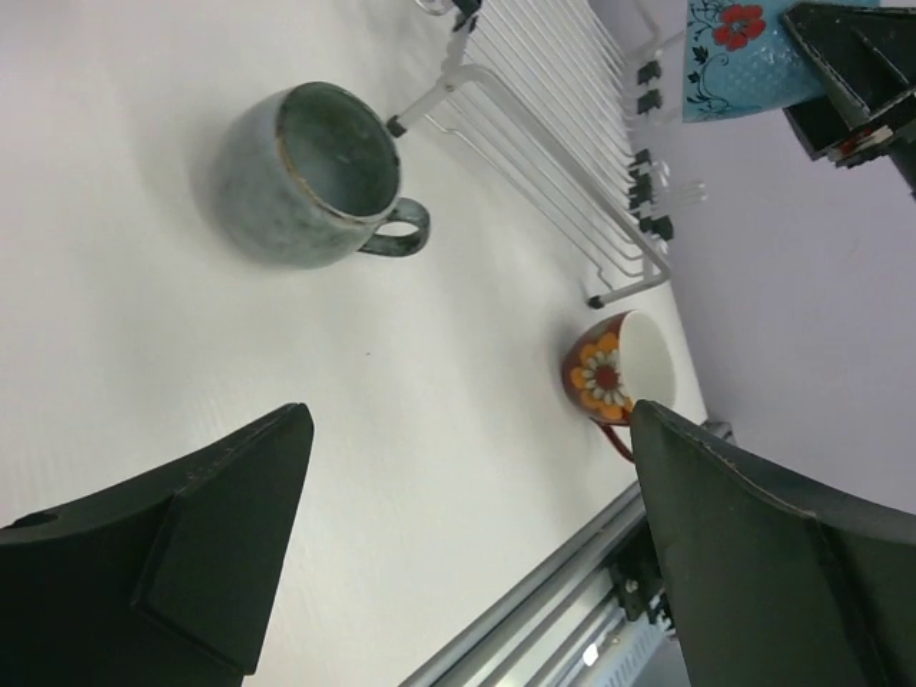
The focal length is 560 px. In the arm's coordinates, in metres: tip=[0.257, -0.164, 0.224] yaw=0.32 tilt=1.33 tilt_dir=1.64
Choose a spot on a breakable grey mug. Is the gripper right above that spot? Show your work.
Breakable grey mug: at (329, 163)
Where the gripper would land: (189, 481)
Error right in the image ~ 0.033 m
Error up in the image ~ 0.188 m
Image right, in the arm's axes = (cos(yaw), sin(yaw)) = (cos(0.32), sin(0.32)) = (0.949, 0.315)
Image up, in the arm's axes = (-sin(yaw), cos(yaw)) = (-0.315, 0.949)
Move = error right * image right + error up * image up = 0.033 * (0.949, 0.315) + 0.188 * (-0.315, 0.949) = (-0.028, 0.189) m
Goal = tip + move = (0.257, -0.164) + (-0.028, 0.189) = (0.229, 0.025) m
Length of the move = sqrt((-0.028)**2 + 0.189**2) = 0.191 m
Lined up (within 0.02 m)? 0.191 >= 0.02, so no
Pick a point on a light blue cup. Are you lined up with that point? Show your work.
Light blue cup: at (746, 67)
Where the gripper would land: (189, 481)
Error right in the image ~ 0.202 m
Error up in the image ~ 0.243 m
Image right, in the arm's axes = (cos(yaw), sin(yaw)) = (cos(0.32), sin(0.32)) = (0.949, 0.315)
Image up, in the arm's axes = (-sin(yaw), cos(yaw)) = (-0.315, 0.949)
Move = error right * image right + error up * image up = 0.202 * (0.949, 0.315) + 0.243 * (-0.315, 0.949) = (0.115, 0.294) m
Goal = tip + move = (0.257, -0.164) + (0.115, 0.294) = (0.372, 0.130) m
Length of the move = sqrt(0.115**2 + 0.294**2) = 0.316 m
Lined up (within 0.02 m)? 0.316 >= 0.02, so no
